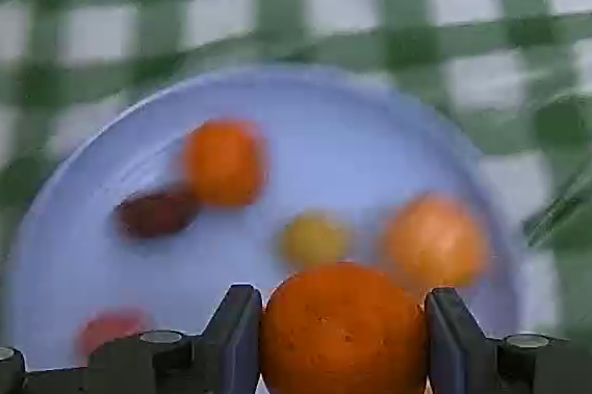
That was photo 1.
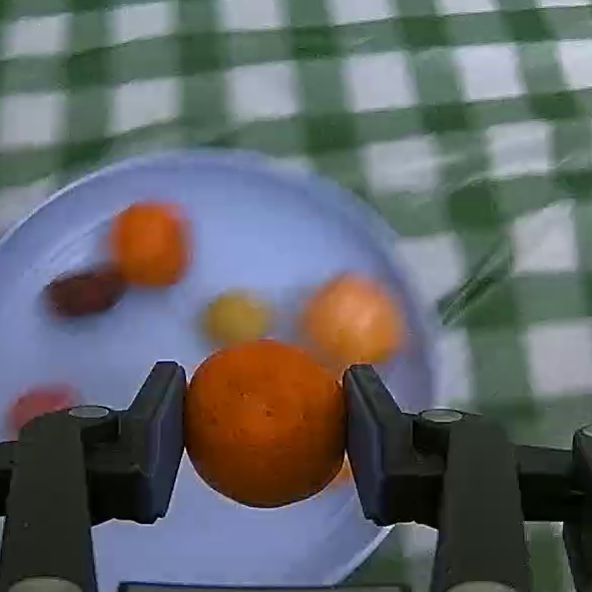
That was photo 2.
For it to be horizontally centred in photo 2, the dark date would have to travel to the right.
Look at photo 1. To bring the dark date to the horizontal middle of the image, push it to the right.
